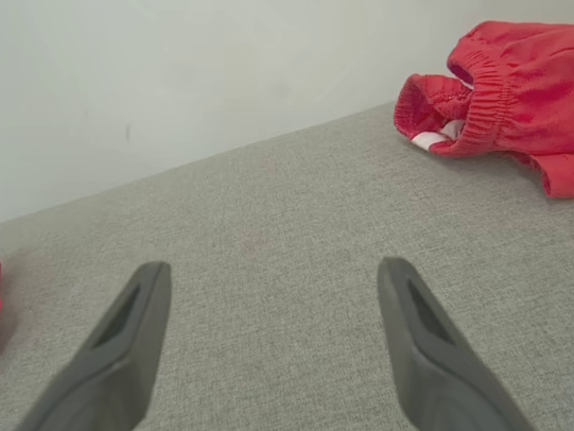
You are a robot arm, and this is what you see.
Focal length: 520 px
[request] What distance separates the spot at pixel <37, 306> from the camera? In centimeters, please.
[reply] 30.7cm
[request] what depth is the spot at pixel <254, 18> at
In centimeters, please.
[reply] 57.4cm
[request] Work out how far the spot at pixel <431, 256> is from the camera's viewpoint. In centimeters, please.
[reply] 24.9cm
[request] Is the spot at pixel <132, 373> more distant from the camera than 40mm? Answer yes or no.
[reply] yes
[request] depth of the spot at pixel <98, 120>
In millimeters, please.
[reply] 603mm
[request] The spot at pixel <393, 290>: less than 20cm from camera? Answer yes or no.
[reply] yes
